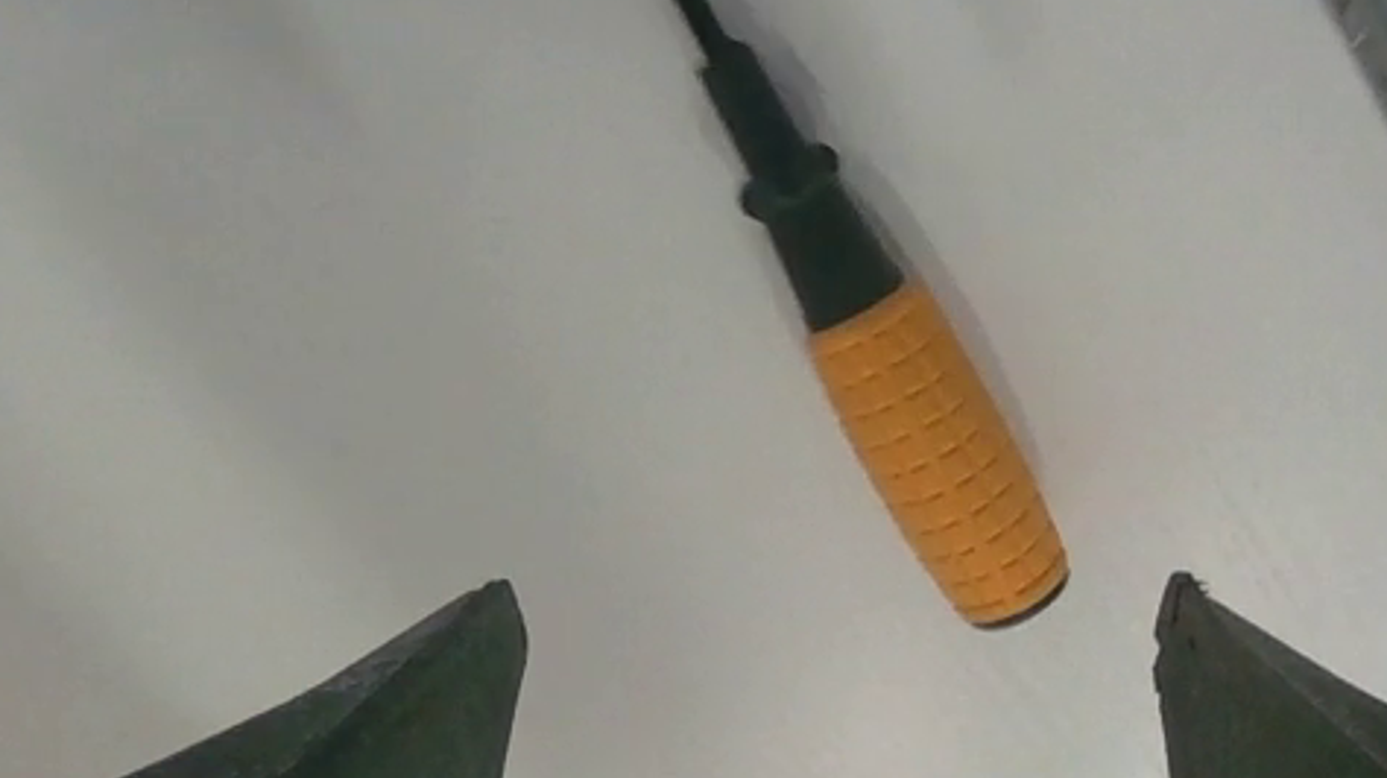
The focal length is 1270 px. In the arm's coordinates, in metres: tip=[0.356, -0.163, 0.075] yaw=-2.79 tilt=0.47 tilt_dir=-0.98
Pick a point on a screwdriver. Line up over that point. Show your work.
Screwdriver: pixel (929, 437)
Where the gripper would land: (875, 446)
Gap right in the picture ≈ 0.008 m
Gap up in the picture ≈ 0.002 m
Picture right, in the arm's axes = (cos(yaw), sin(yaw)) = (cos(-2.79), sin(-2.79)) = (-0.939, -0.344)
Picture up, in the arm's axes = (-sin(yaw), cos(yaw)) = (0.344, -0.939)
Move = gap right * picture right + gap up * picture up = 0.008 * (-0.939, -0.344) + 0.002 * (0.344, -0.939) = (-0.007, -0.005) m
Goal = tip + move = (0.356, -0.163) + (-0.007, -0.005) = (0.349, -0.168) m
Length of the move = sqrt((-0.007)^2 + (-0.005)^2) = 0.009 m
Lined up before the move (within 0.02 m)? 0.009 < 0.02, so yes
